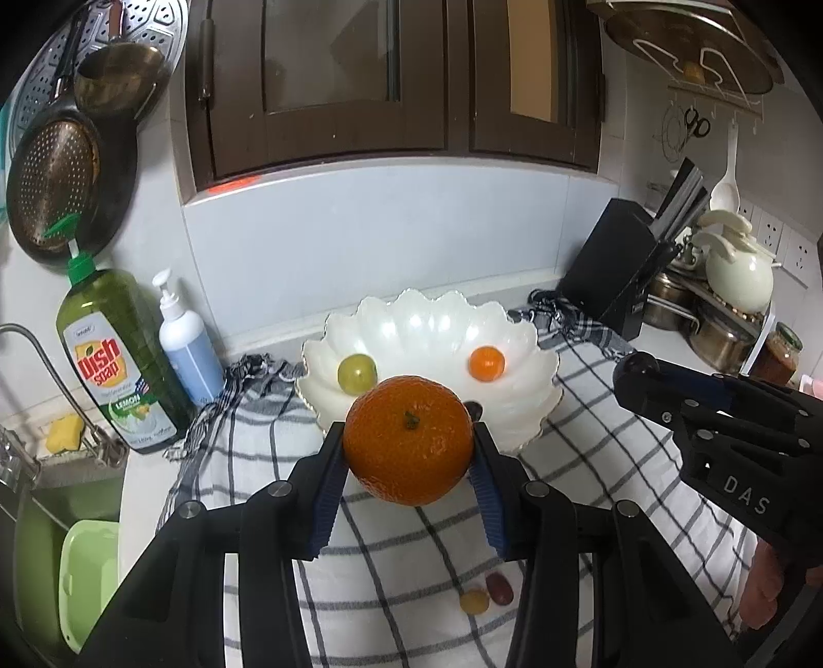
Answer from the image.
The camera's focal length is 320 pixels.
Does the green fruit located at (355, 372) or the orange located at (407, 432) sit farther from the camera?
The green fruit, by depth.
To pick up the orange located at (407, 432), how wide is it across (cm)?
Around 4.3 cm, I'd say.
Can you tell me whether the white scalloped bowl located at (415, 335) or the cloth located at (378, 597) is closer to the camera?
The closer one is the cloth.
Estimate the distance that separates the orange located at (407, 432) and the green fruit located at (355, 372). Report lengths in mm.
About 262 mm apart.
